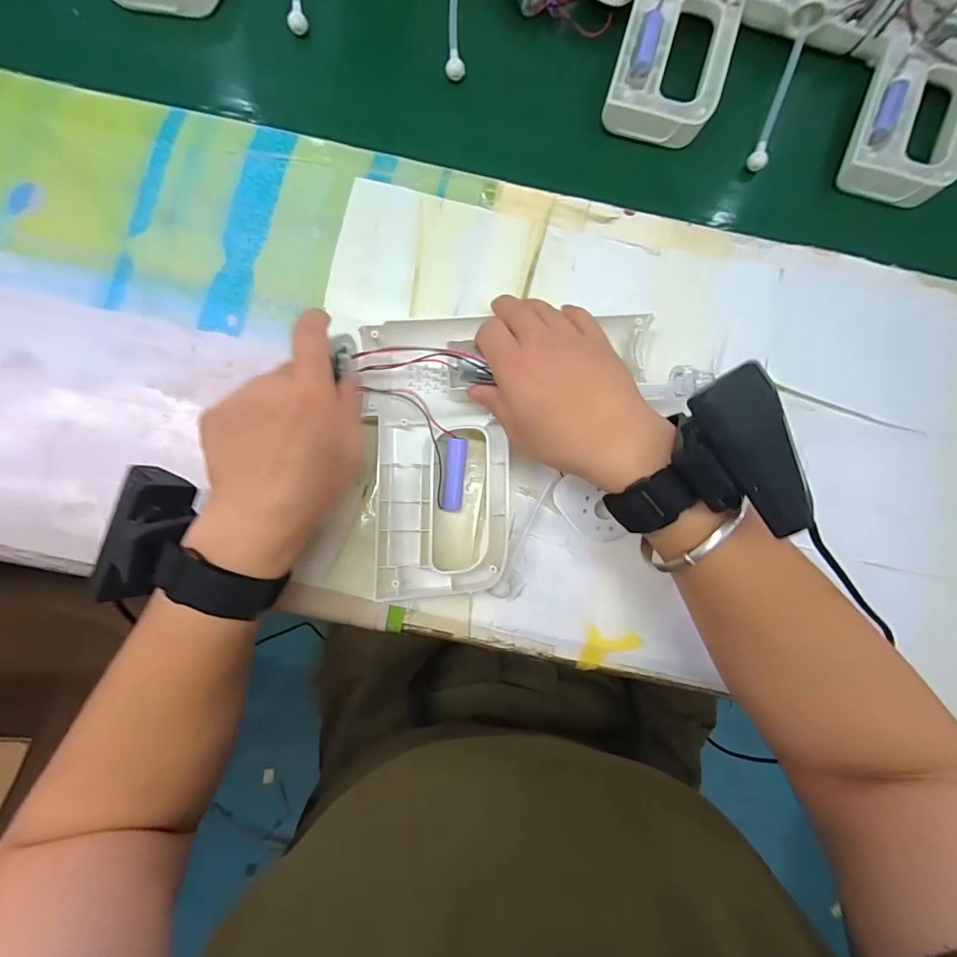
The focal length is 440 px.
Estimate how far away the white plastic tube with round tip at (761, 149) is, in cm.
35.5
